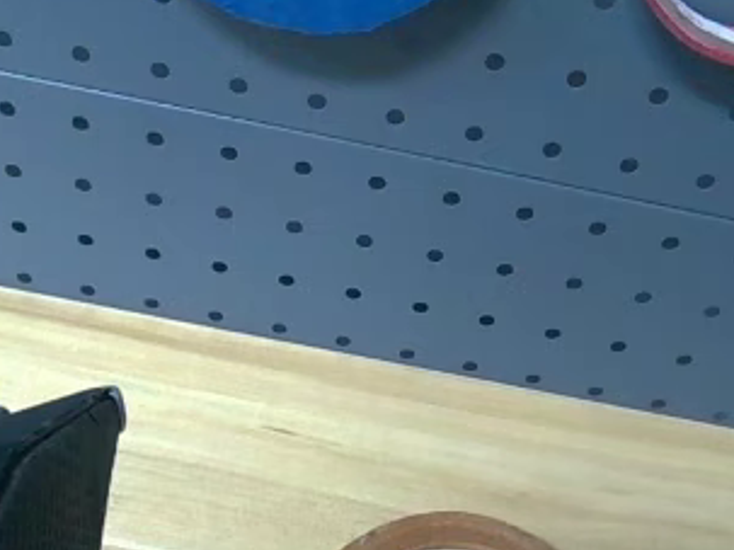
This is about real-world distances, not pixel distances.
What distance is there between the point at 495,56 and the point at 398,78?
28 mm

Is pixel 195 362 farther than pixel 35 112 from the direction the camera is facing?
Yes

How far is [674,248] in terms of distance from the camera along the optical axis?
31.6 centimetres

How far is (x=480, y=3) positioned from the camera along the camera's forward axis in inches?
10.39

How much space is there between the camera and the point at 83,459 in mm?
90

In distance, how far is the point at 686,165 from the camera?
29.4cm

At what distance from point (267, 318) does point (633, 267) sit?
12.8 cm

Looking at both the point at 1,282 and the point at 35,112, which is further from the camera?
the point at 1,282

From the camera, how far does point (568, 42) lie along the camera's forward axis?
270mm

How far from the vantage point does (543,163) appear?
0.977 feet

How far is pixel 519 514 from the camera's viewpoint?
1.031 ft

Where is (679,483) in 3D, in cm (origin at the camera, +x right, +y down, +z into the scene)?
(10.9, 7.3, 33.4)

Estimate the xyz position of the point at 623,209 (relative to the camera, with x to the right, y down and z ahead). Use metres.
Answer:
(0.081, -0.020, 0.307)

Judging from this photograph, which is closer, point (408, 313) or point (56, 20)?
point (56, 20)

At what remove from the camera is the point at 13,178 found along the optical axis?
1.038ft

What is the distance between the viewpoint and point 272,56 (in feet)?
0.922

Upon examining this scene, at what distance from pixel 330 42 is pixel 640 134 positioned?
95 mm

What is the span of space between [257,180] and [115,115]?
4.8cm

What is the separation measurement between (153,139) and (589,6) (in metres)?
0.137

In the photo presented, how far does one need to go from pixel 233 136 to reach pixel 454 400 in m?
0.124

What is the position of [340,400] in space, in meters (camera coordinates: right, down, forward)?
(-0.009, 0.045, 0.337)
